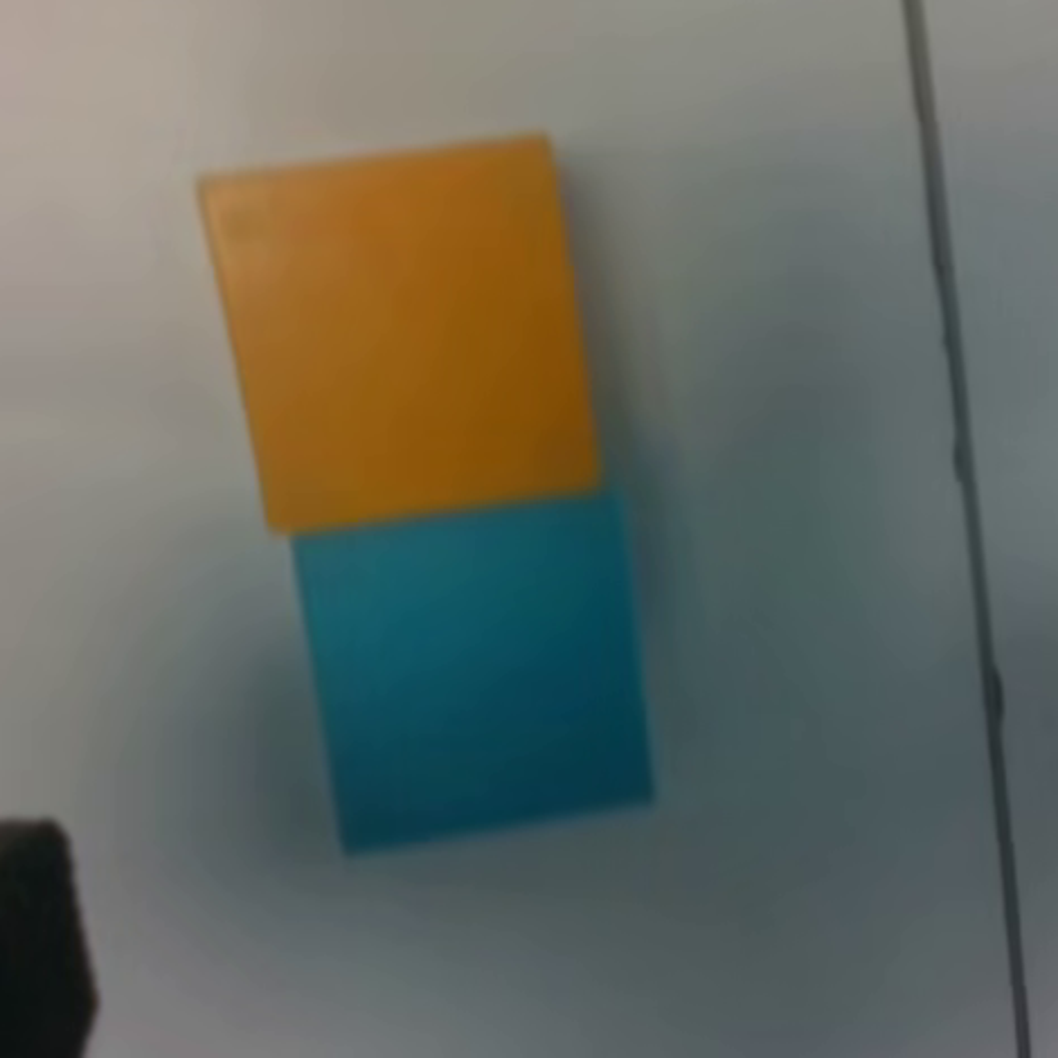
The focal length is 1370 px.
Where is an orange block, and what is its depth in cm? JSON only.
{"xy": [467, 338], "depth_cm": 17.5}
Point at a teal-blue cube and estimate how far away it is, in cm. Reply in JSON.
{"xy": [417, 658], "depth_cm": 18.0}
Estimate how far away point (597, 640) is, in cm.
18.3
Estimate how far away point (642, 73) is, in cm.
20.5
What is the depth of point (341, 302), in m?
0.171
